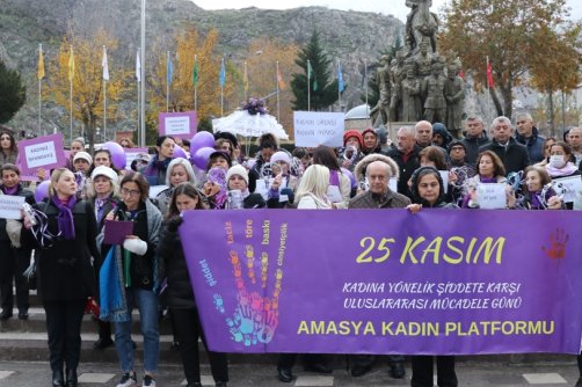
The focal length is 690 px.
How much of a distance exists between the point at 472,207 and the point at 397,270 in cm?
99

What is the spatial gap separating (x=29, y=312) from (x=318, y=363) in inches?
145

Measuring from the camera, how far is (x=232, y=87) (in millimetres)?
59665

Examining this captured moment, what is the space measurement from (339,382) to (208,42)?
5922 centimetres

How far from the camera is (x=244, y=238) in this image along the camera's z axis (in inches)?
229

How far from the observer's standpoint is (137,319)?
760 cm

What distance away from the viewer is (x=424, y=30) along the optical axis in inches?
850

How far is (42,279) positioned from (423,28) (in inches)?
697

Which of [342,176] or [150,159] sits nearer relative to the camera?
[342,176]

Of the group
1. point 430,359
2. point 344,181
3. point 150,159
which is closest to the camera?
point 430,359

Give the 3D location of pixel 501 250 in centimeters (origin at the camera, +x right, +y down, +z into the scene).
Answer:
(171, 46, 553)

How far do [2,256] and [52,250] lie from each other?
192 centimetres

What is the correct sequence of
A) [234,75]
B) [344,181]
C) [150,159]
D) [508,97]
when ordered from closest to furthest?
1. [344,181]
2. [150,159]
3. [508,97]
4. [234,75]

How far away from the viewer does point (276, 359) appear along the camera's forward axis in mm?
6797

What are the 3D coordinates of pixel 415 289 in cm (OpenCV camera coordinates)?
(101, 77, 555)

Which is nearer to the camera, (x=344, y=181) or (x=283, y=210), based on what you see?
(x=283, y=210)

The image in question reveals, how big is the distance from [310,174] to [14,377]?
3394 mm

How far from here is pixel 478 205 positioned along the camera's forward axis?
6.00m

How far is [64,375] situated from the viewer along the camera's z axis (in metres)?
6.30

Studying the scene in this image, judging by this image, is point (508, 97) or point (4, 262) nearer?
point (4, 262)

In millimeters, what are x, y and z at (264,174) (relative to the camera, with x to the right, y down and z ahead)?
(-301, -222, 8065)

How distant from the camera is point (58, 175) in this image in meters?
6.21

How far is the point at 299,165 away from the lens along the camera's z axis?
872 centimetres
